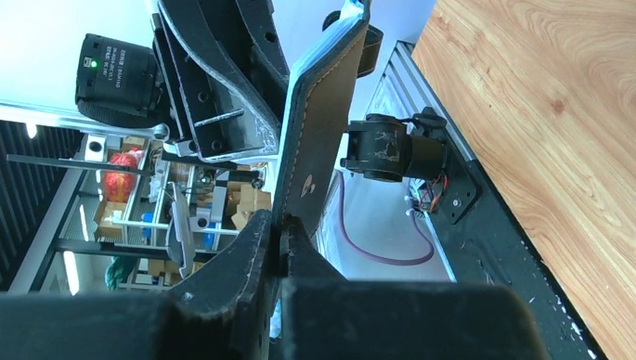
Question: What's the distance to pixel (26, 214) from the camera position?
[A] 3770 millimeters
[B] 7038 millimeters
Answer: [A] 3770 millimeters

Question: closer to camera: pixel (310, 196) or pixel (56, 242)?
[A] pixel (56, 242)
[B] pixel (310, 196)
Answer: [B] pixel (310, 196)

Question: Pixel (568, 85) — depth?
[A] 748 millimeters
[B] 409 millimeters
Answer: [B] 409 millimeters

Question: Distance of pixel (604, 199) from the lens?
[A] 362 millimeters
[B] 253 millimeters
Answer: [A] 362 millimeters

